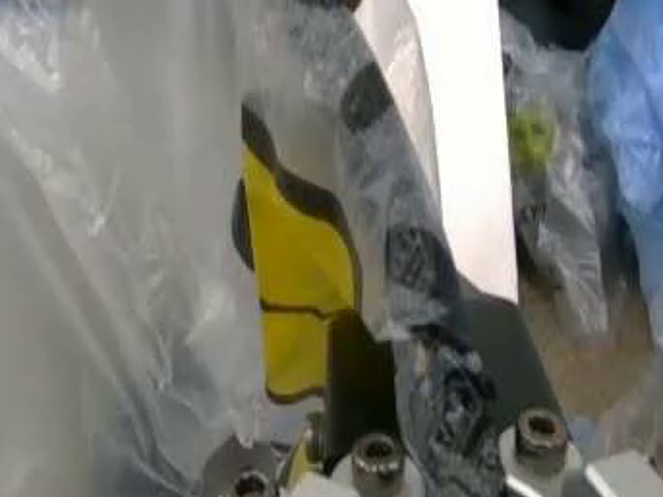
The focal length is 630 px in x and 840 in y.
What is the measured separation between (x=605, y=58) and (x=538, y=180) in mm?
116

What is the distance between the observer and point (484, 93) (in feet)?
1.54

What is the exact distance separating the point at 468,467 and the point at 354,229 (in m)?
0.04

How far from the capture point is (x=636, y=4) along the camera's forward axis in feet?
2.12

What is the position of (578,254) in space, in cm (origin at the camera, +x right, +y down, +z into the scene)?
(25.7, 0.4, 64.5)

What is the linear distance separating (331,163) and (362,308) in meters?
0.02

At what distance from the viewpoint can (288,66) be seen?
10.4 centimetres

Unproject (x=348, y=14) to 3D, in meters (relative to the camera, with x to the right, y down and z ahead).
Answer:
(0.003, -0.027, 0.097)

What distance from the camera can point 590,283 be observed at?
25.24 inches

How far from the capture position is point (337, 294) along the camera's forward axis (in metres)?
0.13

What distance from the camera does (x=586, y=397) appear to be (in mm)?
625

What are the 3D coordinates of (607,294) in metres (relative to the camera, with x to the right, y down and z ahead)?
(0.293, 0.036, 0.658)

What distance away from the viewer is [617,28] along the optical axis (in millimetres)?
657

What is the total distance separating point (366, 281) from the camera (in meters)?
0.11

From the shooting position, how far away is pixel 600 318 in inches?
25.08

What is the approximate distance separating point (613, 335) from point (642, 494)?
0.64 metres

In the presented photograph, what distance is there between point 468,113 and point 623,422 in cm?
26.8
